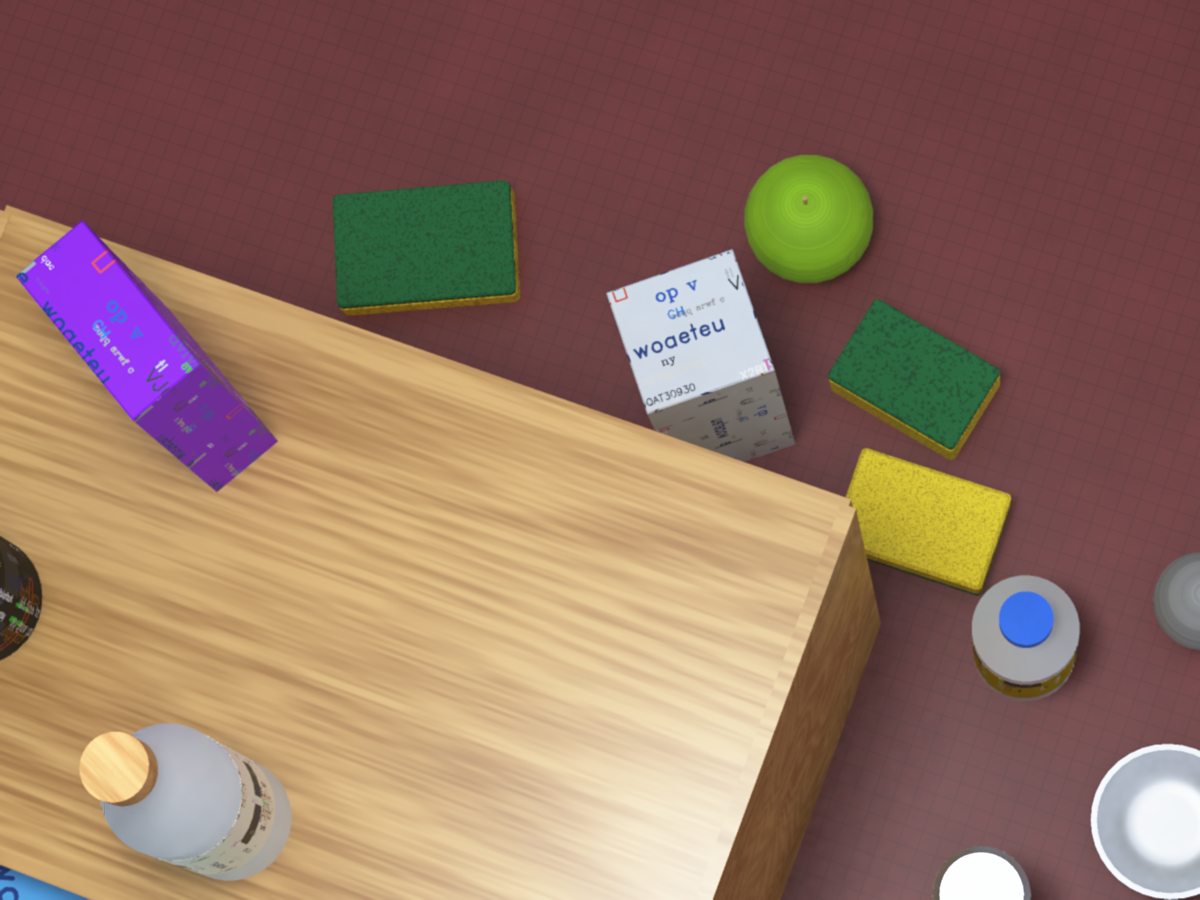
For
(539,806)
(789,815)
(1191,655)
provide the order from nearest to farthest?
(539,806), (789,815), (1191,655)

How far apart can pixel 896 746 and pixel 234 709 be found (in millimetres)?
489

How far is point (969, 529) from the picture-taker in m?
2.038

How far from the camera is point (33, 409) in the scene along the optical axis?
175.1 centimetres

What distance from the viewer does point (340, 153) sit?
2154 millimetres

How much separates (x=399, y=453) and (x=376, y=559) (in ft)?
0.178

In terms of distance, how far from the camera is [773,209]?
2.046 m

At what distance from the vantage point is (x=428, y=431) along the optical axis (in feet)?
5.661

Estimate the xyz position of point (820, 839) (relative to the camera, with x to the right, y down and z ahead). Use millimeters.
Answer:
(129, 228, 2037)

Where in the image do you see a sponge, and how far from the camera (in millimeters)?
(927, 520), 2042 millimeters

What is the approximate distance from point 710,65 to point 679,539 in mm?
521

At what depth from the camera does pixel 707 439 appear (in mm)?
1997

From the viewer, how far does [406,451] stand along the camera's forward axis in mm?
1725

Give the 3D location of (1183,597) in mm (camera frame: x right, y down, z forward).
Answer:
(334, 84, 1987)

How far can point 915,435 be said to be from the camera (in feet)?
6.764

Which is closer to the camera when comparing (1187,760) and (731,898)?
(731,898)

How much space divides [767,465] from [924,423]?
0.103 m

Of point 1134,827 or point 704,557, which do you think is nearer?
point 704,557
